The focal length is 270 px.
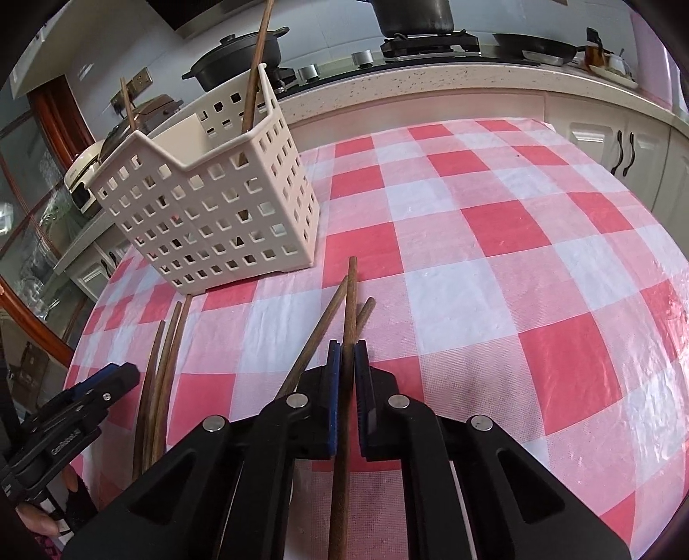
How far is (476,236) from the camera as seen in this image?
16.9 centimetres

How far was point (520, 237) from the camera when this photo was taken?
15.7 cm

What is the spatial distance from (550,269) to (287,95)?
1.494ft

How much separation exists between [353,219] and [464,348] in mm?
142

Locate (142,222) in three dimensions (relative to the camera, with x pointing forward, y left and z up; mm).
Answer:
(152, 152, 46)

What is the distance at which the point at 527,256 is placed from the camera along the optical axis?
0.145 metres

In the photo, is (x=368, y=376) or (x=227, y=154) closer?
(x=368, y=376)

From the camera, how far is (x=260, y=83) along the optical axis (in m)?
0.141

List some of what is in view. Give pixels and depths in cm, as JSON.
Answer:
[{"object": "basket", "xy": [206, 207], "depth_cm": 14.9}]

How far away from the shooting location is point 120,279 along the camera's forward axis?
13.17 inches

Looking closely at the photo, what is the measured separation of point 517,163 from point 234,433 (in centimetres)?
31.4

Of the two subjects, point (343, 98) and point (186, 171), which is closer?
point (186, 171)

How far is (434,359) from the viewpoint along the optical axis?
125mm

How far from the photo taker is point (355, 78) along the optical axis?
29.1cm

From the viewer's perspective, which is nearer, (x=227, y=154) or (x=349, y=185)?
(x=227, y=154)

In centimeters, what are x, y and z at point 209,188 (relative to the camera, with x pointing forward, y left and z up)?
(13.8, 8.3, 5.8)

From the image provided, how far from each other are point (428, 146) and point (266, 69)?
47.5 cm

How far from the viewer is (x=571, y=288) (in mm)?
120
